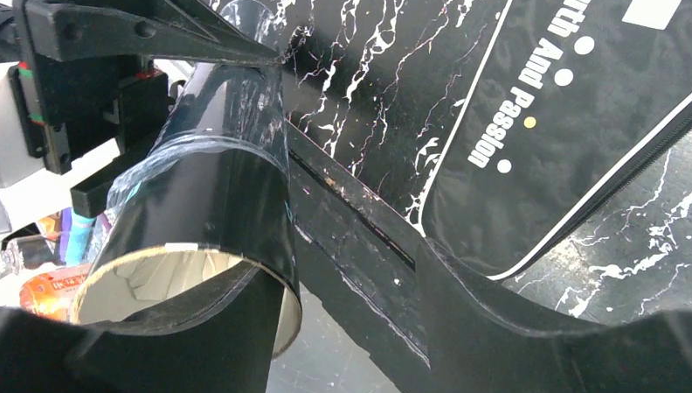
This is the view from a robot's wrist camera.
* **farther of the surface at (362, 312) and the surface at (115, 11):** surface at (362, 312)
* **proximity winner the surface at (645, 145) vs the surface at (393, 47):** surface at (645, 145)
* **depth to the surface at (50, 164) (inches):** 8
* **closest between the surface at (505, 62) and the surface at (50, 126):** surface at (50, 126)
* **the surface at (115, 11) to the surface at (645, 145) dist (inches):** 13
